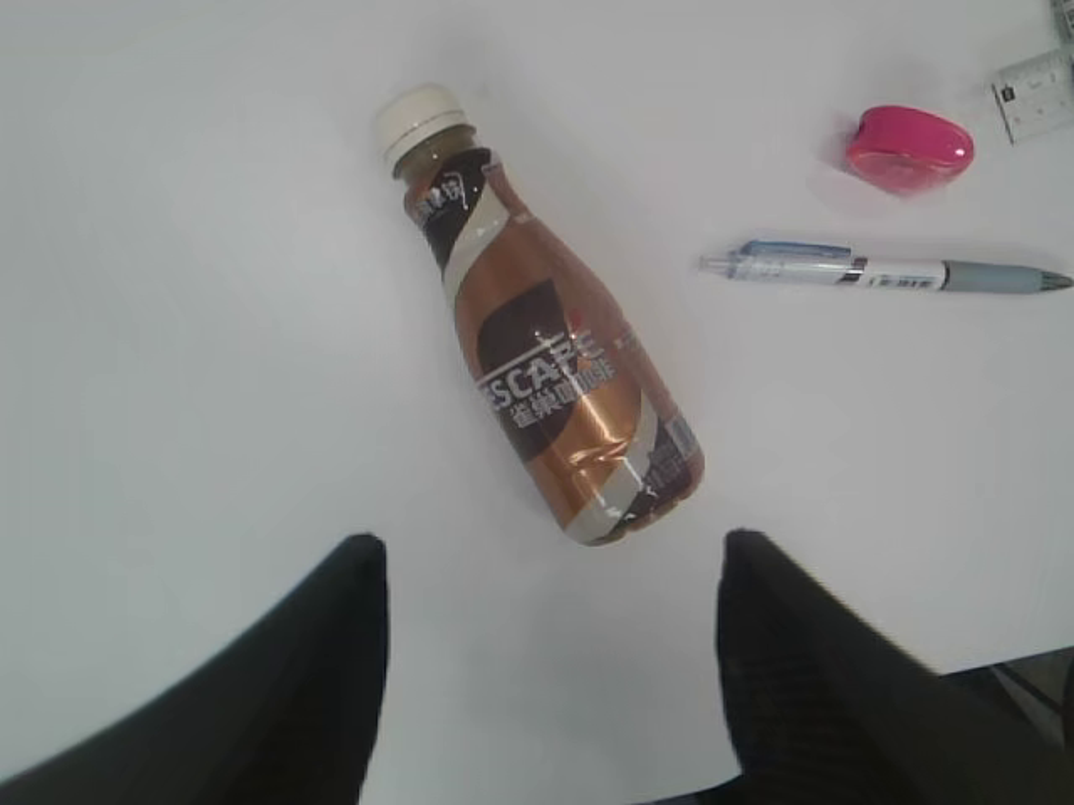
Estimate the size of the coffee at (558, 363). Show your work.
Physical size ≈ 16.3 cm
Endpoints: (403, 96), (651, 522)
Size in the image = √((651 - 403)² + (522 - 96)²) = 493 px
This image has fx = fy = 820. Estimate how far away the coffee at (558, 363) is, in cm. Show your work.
Distance from the camera = focal length · physical size / size in the image = 820 · 16.3 / 493 = 27.1 cm
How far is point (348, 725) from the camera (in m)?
0.100
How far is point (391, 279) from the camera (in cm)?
31.7
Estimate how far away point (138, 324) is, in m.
0.312
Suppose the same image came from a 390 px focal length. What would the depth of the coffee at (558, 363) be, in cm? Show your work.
Distance from the camera = focal length · physical size / size in the image = 390 · 16.3 / 493 = 12.9 cm
